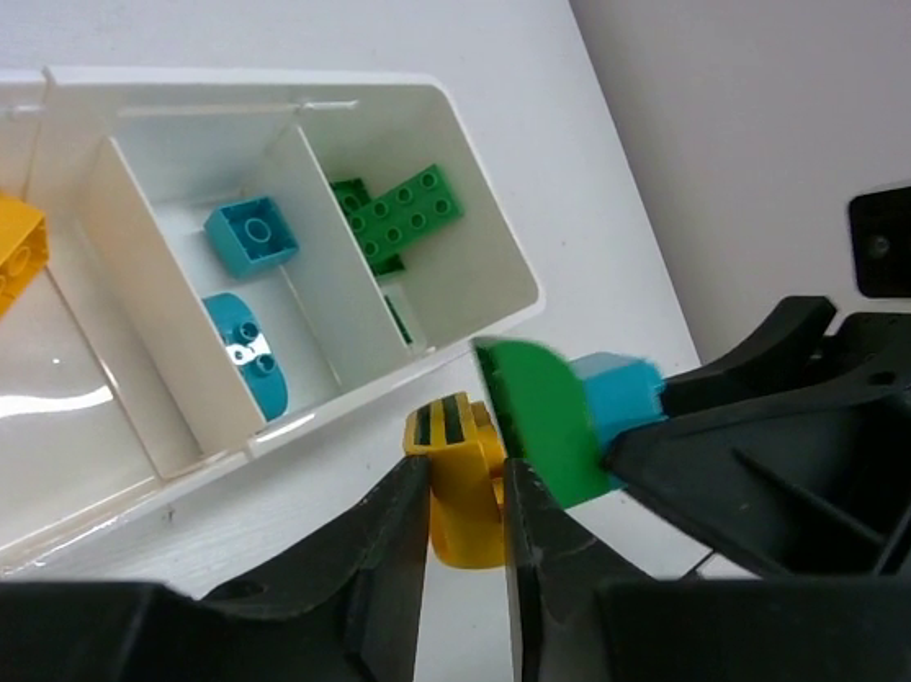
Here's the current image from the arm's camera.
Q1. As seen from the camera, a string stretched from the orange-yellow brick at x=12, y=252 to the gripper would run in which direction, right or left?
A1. right

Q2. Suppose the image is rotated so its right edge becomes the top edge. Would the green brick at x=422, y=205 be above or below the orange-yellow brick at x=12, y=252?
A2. above

